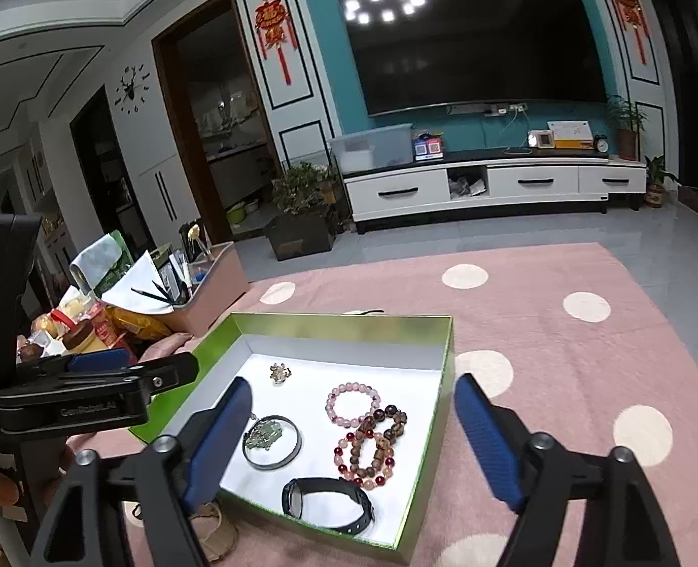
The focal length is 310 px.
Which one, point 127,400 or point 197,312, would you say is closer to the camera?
point 127,400

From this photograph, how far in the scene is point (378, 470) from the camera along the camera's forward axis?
0.227m

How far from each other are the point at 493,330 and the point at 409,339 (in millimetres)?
121

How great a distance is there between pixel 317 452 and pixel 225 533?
4.68 inches

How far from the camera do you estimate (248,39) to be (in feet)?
5.395

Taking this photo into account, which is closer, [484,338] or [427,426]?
[427,426]

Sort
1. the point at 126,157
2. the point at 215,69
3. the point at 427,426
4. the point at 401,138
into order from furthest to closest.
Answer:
1. the point at 215,69
2. the point at 126,157
3. the point at 401,138
4. the point at 427,426

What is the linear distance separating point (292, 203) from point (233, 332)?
1.748 m

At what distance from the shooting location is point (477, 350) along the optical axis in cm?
32.6

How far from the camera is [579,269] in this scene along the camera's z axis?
0.396 metres

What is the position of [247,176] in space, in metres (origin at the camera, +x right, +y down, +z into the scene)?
(-1.206, -1.279, 3.425)

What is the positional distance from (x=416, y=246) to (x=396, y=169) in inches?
18.34

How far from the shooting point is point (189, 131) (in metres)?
2.296

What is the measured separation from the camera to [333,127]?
6.326ft

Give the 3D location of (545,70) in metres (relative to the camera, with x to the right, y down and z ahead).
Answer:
(1.225, -1.375, 1.336)

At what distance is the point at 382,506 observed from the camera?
0.654ft

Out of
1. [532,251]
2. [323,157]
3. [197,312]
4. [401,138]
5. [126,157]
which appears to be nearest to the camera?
[532,251]

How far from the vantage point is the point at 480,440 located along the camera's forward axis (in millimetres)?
88

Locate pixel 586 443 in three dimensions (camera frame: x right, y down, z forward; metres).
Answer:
(0.204, 0.135, 0.184)

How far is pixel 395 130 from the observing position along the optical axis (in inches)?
62.55

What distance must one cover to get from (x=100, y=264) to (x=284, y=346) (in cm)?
52.2

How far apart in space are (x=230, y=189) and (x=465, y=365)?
3.332 meters

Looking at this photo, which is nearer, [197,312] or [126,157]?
[197,312]
